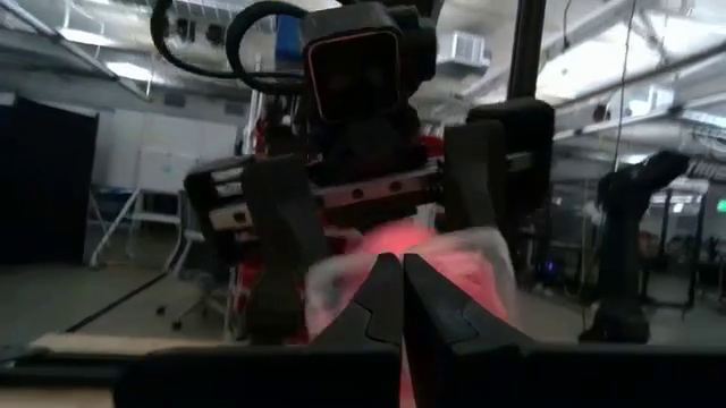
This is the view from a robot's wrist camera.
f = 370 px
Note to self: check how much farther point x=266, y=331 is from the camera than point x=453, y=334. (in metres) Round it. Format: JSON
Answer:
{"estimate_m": 0.5}
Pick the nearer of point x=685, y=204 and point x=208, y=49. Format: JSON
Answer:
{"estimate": "point x=208, y=49"}
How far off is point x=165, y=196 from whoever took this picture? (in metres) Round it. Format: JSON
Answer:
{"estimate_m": 4.6}
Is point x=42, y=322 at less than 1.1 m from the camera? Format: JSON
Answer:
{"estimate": false}
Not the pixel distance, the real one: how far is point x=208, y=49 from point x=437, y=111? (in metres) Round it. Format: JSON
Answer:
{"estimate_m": 2.7}
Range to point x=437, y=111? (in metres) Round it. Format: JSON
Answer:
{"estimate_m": 4.5}
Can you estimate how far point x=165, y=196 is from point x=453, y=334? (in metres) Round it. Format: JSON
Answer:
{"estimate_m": 5.2}
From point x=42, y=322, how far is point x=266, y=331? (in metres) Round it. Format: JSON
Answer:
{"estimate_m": 2.9}
